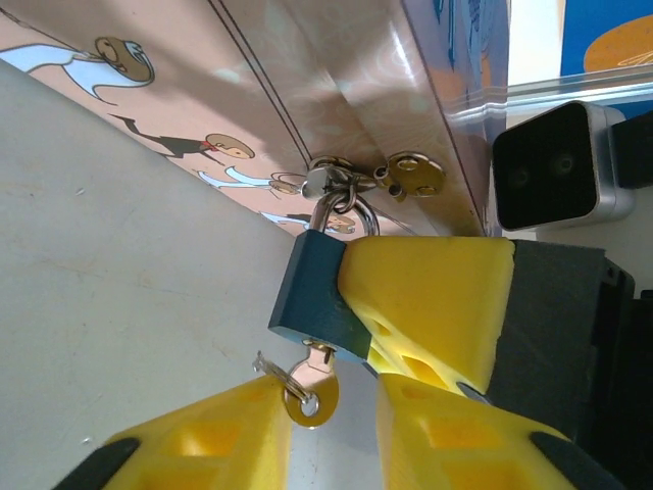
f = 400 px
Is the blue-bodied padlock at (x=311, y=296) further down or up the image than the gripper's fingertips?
up
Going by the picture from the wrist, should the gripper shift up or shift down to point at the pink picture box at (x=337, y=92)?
up
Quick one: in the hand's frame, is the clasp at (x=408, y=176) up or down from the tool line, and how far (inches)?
up by 1.8
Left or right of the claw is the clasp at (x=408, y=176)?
right
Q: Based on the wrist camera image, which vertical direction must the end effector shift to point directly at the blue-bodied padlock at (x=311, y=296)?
up
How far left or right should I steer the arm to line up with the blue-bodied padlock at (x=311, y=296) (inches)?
left by 0.2
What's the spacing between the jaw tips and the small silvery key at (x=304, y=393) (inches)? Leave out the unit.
0.3
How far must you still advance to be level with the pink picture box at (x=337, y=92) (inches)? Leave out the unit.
0.3
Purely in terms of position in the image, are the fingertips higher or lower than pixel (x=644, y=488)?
higher
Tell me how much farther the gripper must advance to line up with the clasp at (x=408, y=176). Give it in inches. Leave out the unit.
1.0
